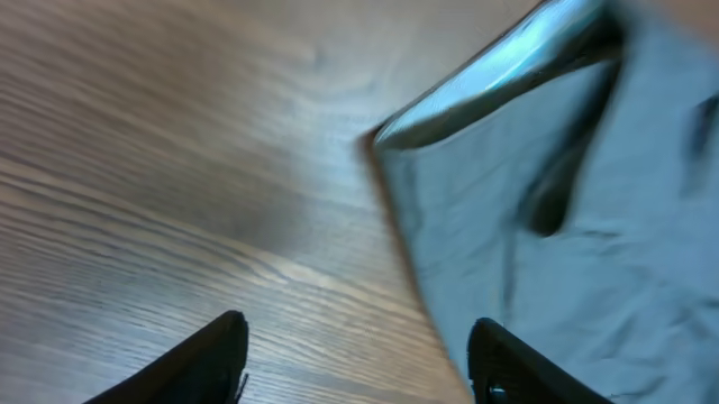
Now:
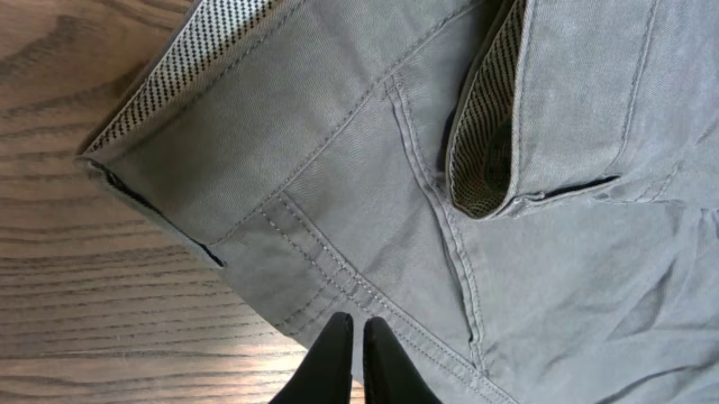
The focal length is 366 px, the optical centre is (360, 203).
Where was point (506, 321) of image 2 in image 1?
[526, 324]
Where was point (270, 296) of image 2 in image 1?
[405, 258]
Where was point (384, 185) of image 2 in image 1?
[484, 212]
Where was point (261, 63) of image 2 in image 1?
[450, 128]
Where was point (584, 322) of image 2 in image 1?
[572, 343]
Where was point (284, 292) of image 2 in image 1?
[413, 257]
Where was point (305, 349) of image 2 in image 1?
[407, 301]
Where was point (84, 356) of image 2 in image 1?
[295, 260]
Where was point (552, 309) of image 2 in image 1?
[554, 325]
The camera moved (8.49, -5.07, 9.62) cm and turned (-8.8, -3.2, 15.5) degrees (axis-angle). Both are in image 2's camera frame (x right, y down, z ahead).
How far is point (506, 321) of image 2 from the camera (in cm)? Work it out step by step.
Same point in image 1: (526, 324)
Lens distortion: small
Corrected for the turn = (526, 324) rotated by (8.8, 3.2, -15.5) degrees = (565, 217)
Shift in y = 217 - 321 = -104 px
Pixels from centre = 217 - 203 = 14 px
Depth = (focal length * move down - pixels from centre * move ahead) / shift = (366 * (-5.07) - 14 * 9.62) / (-104) = (-1855.62 - 134.68) / (-104) = -1990.3 / (-104) = 19.1 cm
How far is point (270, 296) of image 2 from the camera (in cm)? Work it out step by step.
Same point in image 1: (405, 258)
Lens distortion: small
Corrected for the turn = (405, 258) rotated by (8.8, 3.2, -15.5) degrees = (431, 186)
Shift in x = 431 - 270 = 161 px
Pixels from centre = 431 - 360 = 71 px
Depth = (focal length * move right - pixels from centre * move ahead) / shift = (366 * 8.49 - 71 * 9.62) / 161 = (3107.34 - 683.02) / 161 = 2424.32 / 161 = 15.1 cm
